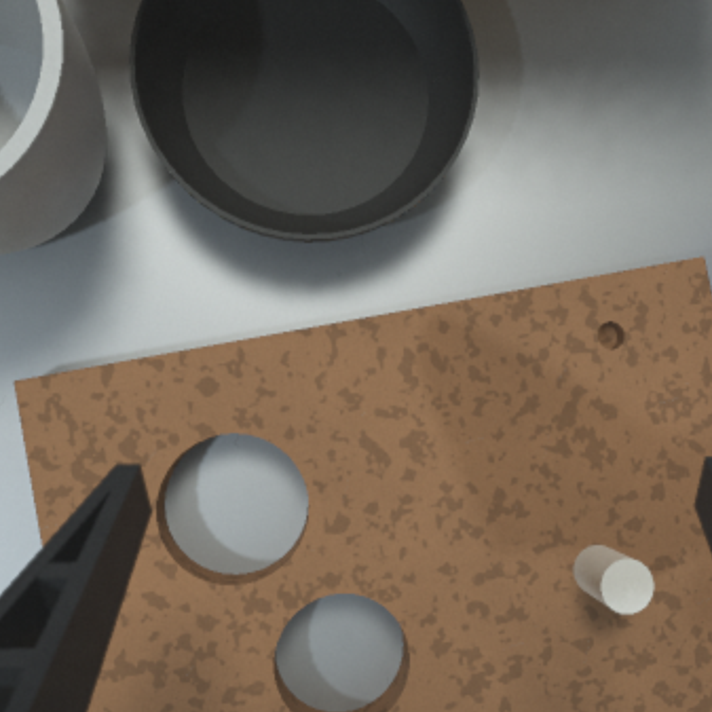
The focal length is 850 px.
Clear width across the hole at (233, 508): 0.04 meters
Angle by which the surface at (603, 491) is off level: 0 degrees
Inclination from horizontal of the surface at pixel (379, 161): 0 degrees
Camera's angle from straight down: 5 degrees
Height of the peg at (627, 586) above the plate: 0.02 meters
